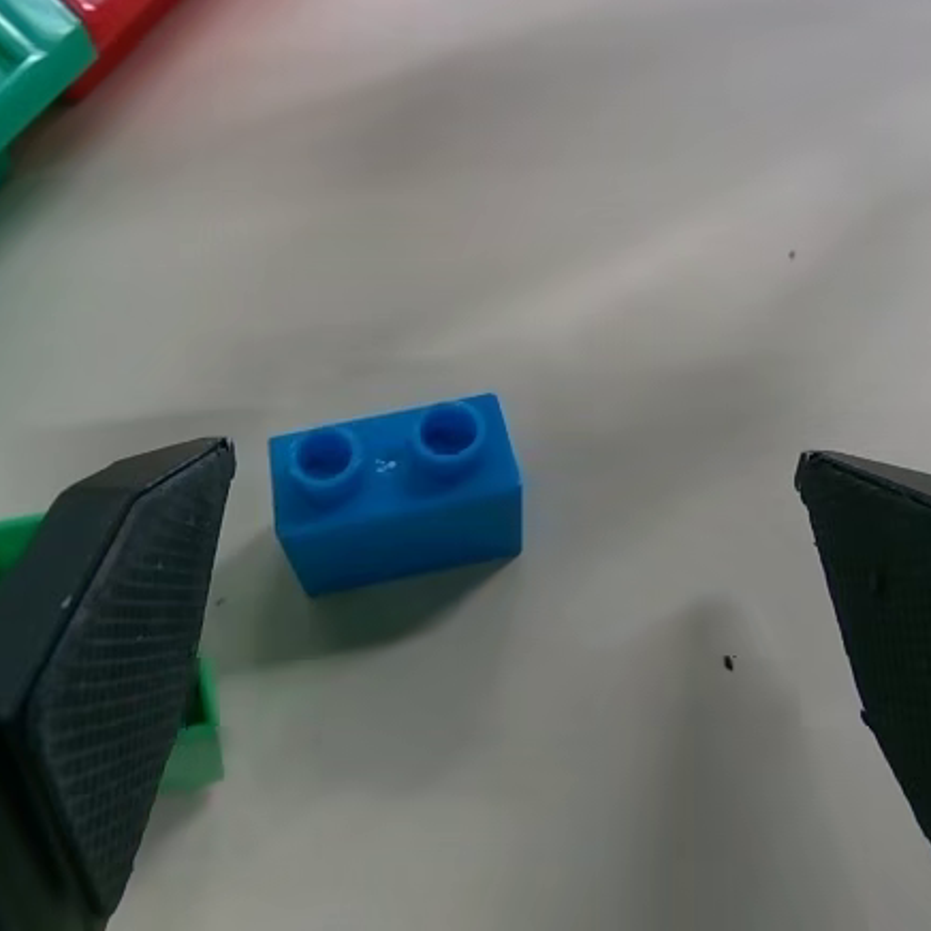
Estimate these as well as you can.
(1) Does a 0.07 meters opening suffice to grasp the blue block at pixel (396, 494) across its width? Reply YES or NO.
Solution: YES
